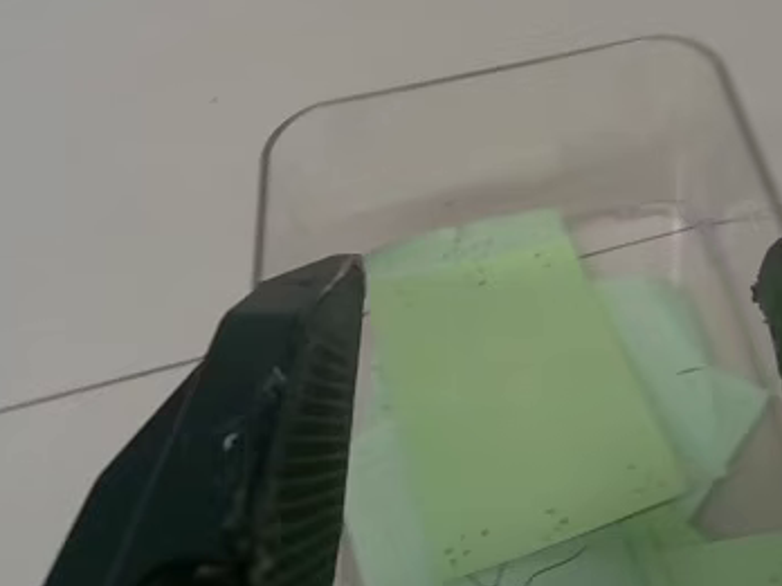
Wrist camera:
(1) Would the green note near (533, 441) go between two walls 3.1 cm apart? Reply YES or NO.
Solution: NO
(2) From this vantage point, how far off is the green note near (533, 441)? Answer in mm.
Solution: The depth is 195 mm.
